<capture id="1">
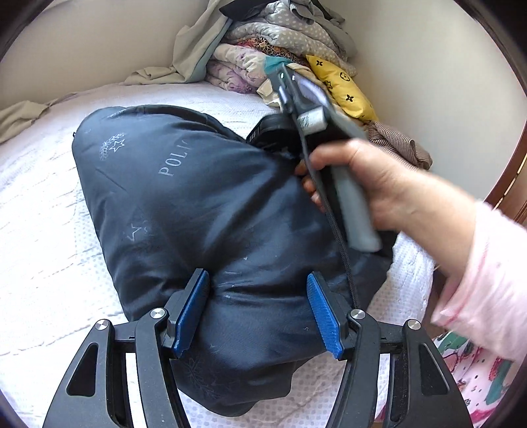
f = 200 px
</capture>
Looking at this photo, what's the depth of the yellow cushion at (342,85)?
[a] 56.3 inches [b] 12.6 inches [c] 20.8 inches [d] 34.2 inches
c
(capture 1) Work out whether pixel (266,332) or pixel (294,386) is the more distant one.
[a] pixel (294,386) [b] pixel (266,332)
a
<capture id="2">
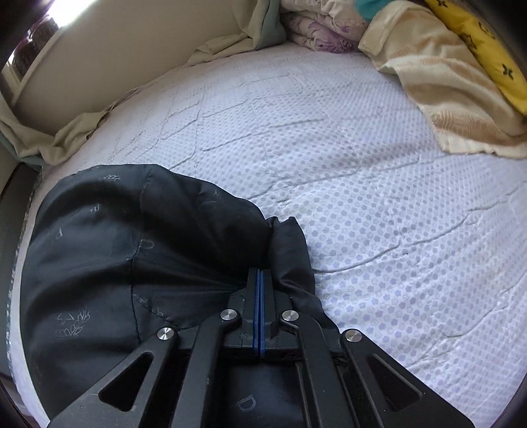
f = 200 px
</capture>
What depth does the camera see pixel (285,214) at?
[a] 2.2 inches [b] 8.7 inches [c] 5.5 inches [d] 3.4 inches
c
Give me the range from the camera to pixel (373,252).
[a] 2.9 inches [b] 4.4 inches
b
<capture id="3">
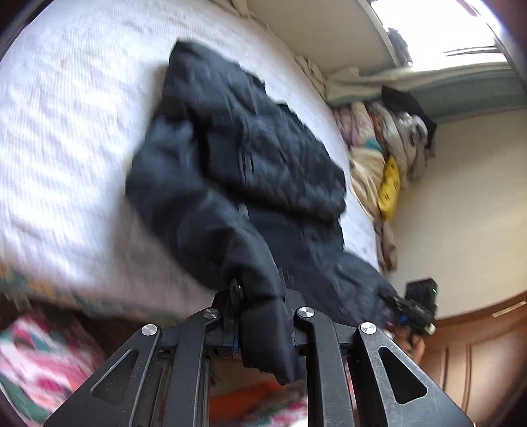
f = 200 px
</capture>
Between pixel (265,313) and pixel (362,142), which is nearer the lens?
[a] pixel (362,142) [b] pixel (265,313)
b
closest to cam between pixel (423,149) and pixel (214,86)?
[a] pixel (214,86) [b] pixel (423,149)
a
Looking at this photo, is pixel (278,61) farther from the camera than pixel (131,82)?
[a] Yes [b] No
a
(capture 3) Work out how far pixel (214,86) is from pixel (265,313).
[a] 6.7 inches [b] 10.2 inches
b
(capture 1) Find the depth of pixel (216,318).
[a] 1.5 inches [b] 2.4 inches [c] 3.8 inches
c
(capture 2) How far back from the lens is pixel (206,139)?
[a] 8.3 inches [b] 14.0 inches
a
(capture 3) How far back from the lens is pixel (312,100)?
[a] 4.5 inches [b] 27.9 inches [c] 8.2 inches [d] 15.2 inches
b
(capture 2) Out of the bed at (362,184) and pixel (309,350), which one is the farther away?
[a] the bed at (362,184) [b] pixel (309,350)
a
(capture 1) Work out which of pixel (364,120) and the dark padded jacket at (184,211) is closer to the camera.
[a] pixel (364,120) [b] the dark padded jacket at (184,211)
b
